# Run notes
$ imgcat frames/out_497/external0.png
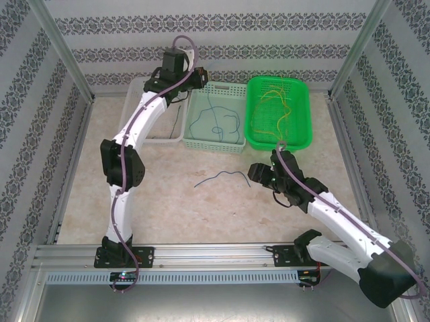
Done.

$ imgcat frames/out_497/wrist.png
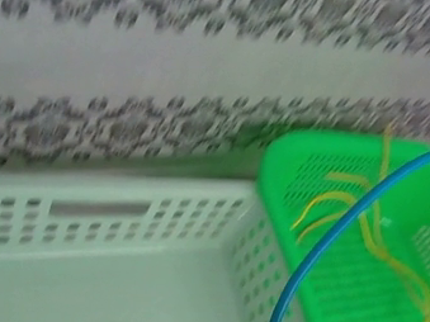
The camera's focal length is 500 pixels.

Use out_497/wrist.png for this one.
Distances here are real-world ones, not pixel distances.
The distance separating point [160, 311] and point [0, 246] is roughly 12 centimeters.
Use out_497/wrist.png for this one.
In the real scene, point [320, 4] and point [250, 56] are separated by 6 centimeters, point to point.
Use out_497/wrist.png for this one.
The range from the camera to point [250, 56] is 37 centimeters.
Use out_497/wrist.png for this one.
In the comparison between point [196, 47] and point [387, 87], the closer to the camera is point [196, 47].
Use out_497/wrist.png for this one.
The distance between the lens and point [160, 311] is 38 centimeters.
